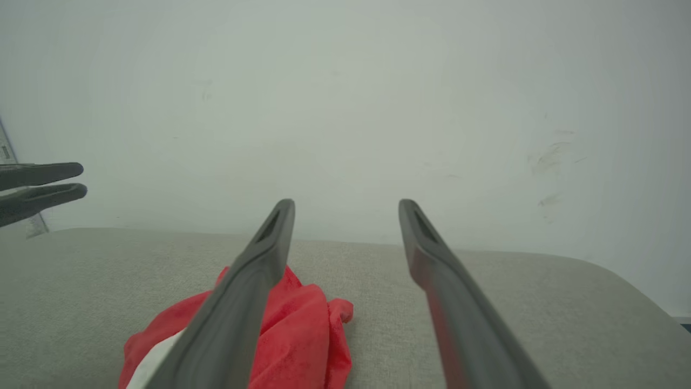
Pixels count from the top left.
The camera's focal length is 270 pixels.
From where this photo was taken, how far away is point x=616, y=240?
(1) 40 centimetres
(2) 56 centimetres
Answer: 2
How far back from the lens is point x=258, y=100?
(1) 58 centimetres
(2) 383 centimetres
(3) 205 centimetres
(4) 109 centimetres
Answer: 1
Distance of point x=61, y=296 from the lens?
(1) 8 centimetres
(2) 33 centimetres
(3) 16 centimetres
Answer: 2
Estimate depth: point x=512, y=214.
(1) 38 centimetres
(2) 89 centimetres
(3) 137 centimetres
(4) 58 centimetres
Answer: 4
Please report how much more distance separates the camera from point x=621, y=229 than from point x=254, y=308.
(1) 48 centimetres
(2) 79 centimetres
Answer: 1
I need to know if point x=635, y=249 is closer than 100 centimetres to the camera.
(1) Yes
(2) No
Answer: 1
